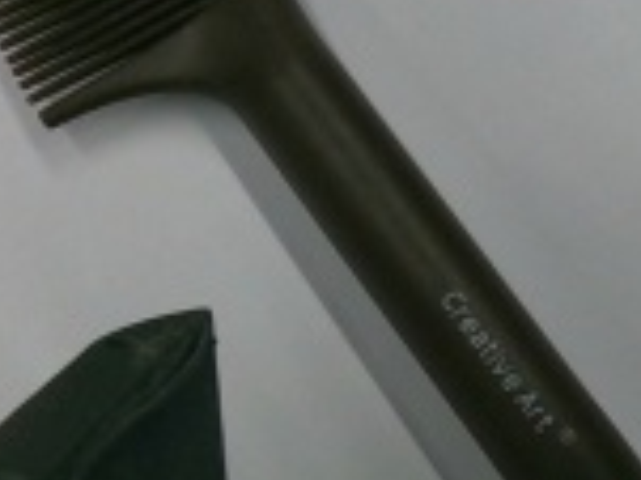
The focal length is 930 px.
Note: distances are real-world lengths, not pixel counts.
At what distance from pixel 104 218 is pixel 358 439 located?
5.5 centimetres

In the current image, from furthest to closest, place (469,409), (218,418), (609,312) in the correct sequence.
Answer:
(609,312) > (469,409) > (218,418)

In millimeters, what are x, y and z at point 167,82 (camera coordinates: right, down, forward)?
(-24, -25, 158)

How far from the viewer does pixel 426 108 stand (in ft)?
0.55

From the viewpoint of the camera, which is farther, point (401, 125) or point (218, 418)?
point (401, 125)

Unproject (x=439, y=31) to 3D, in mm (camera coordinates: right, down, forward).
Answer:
(23, -38, 173)

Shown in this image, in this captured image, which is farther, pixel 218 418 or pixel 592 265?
pixel 592 265

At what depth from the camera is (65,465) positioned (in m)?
0.07

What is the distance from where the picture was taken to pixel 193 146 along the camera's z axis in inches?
6.44

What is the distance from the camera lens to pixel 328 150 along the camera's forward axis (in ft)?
0.49

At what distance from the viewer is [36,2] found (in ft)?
0.55

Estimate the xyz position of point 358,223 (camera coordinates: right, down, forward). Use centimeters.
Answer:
(0.6, -0.3, 14.6)

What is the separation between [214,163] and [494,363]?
0.06 metres

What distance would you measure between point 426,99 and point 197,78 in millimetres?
40

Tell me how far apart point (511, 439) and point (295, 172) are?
55 millimetres

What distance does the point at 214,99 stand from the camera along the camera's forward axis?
6.52 inches

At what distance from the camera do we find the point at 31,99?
16.1 cm

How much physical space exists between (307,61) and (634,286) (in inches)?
2.71

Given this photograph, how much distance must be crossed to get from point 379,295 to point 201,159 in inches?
1.58

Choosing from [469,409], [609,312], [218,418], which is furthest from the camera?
[609,312]

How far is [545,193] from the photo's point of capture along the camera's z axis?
164mm

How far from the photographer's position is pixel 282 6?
0.520 ft
